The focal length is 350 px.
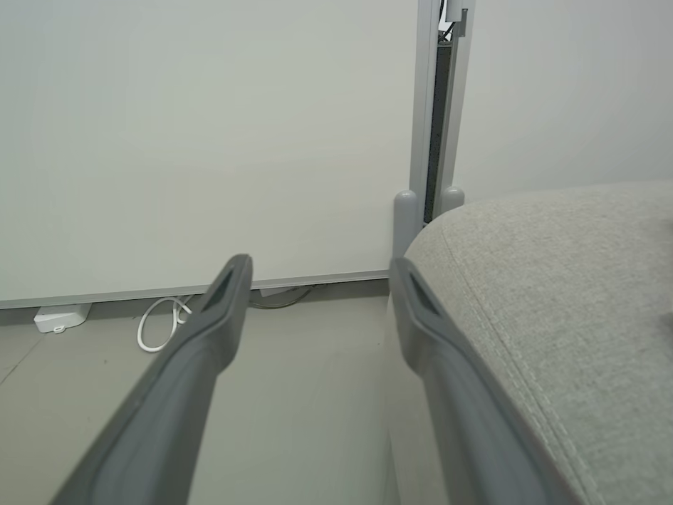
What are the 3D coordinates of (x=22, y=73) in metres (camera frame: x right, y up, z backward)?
(-0.449, 0.257, -0.460)

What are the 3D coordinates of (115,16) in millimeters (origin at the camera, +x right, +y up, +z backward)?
(-294, 315, -437)

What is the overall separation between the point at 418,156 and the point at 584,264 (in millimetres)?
406

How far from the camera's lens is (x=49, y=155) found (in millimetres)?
523

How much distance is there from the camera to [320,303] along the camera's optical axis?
733 millimetres

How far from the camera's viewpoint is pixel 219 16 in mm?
449

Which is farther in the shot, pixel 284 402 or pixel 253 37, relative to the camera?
pixel 284 402

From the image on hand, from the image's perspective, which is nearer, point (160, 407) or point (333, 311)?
point (160, 407)

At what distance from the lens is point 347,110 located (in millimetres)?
526

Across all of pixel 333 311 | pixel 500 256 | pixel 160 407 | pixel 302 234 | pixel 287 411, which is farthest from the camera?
pixel 333 311

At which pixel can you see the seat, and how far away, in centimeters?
[568,294], 18.9 centimeters

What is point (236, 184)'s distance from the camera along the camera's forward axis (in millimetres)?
573

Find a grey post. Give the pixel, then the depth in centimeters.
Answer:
(429, 116), 54.4 centimeters

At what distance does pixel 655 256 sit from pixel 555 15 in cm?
45.1

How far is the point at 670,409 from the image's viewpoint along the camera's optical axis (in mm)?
128

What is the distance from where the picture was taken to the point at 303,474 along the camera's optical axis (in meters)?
0.449

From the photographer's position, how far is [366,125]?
541 mm

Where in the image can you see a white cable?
[159, 323]

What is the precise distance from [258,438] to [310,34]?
570 millimetres

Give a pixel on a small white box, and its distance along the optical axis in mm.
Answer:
(59, 317), 691 mm

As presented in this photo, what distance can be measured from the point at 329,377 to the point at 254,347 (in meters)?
0.156

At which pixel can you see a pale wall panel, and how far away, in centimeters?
(141,138), 52.2 centimeters
